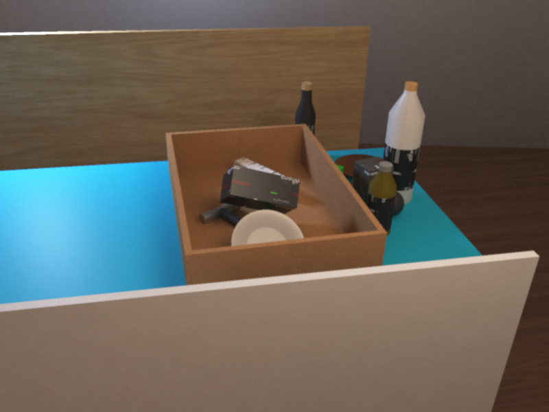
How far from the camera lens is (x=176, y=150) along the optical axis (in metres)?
1.560

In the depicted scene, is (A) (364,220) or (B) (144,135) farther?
(B) (144,135)

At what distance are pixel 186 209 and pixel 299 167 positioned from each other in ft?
1.293

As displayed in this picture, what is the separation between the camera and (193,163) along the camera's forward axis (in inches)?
62.58

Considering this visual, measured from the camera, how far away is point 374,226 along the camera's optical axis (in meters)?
1.144

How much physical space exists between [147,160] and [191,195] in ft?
1.756

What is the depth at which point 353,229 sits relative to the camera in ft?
4.154

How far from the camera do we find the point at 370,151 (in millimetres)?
1758

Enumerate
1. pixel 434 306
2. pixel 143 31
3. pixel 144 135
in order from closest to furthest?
pixel 434 306 → pixel 143 31 → pixel 144 135

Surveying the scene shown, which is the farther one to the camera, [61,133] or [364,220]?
[61,133]

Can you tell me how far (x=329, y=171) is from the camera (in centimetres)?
139.9

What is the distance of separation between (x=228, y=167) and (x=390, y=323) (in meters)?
0.722

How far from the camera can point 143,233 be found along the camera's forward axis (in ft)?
4.318

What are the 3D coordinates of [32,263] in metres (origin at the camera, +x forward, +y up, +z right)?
(1.205, -0.123, -0.521)

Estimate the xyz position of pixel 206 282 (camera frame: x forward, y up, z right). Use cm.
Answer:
(107.7, -14.7, -13.0)

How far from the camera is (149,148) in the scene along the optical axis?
6.323 ft

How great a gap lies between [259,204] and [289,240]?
23.1cm
